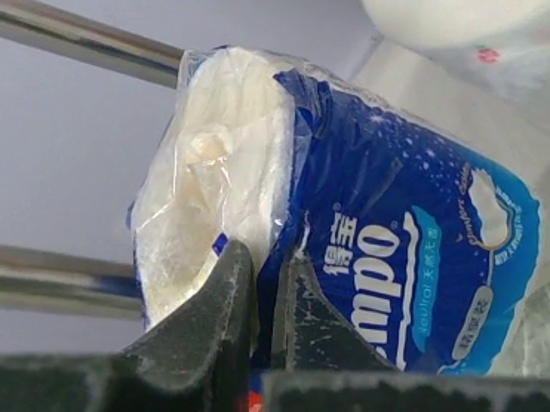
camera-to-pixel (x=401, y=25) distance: 19 centimeters.
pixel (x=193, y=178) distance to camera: 16 centimeters.
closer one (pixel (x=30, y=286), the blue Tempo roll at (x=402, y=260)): The blue Tempo roll at (x=402, y=260).
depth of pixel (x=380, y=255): 16 centimeters.
